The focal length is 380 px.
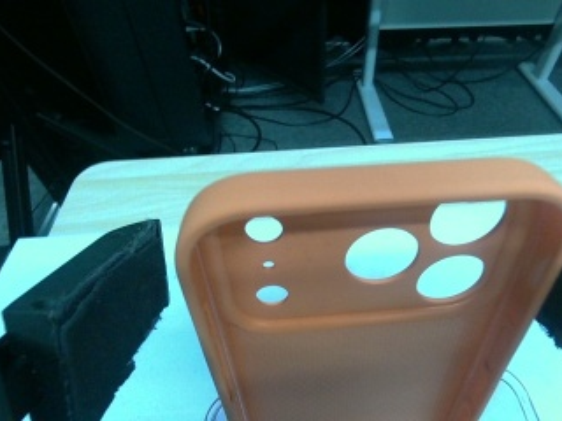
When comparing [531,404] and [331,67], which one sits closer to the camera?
[531,404]

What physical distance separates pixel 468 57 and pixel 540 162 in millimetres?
1639

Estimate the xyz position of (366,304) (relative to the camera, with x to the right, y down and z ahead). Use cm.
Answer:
(1.8, 2.0, 7.9)

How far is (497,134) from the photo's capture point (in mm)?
1322

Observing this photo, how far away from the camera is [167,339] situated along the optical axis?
8.48 inches

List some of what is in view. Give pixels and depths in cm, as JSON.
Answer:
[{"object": "orange phone case", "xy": [380, 349], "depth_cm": 10.1}]

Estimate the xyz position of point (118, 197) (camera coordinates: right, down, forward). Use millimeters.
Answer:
(-130, -11, 319)

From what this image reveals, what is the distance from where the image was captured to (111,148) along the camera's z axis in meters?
1.200

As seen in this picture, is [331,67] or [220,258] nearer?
[220,258]

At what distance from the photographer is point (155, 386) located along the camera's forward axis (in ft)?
0.653

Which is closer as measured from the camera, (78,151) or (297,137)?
(78,151)

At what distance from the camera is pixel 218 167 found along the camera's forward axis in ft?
1.096

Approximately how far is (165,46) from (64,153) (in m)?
0.439

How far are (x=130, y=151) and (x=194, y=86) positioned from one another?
31.1cm

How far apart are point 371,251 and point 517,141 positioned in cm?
20.2

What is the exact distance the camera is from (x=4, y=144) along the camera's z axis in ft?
3.364

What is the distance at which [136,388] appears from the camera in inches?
7.85

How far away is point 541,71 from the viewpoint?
4.770 ft
